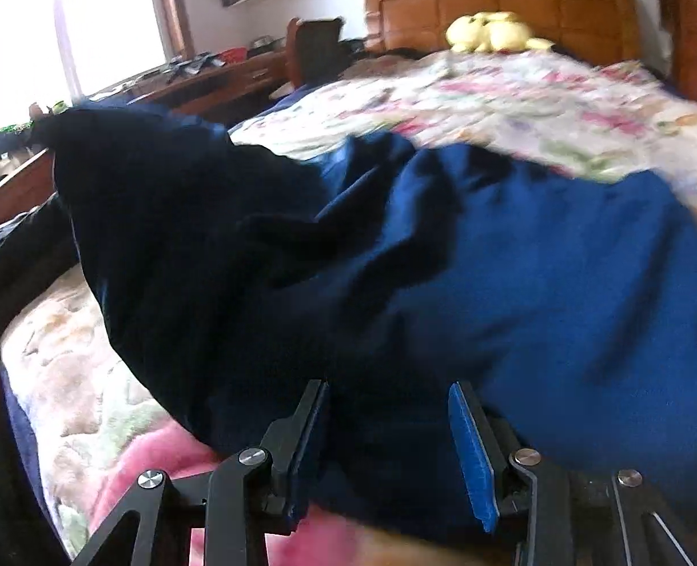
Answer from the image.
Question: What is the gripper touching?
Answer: dark blue cloth

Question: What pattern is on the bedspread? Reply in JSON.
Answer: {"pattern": "floral"}

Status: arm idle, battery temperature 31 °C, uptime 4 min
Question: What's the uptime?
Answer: 4 min

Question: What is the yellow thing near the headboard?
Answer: It looks like a yellow plush toy.

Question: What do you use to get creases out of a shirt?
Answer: an iron

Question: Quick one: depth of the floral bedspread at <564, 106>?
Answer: approximately 478 millimetres

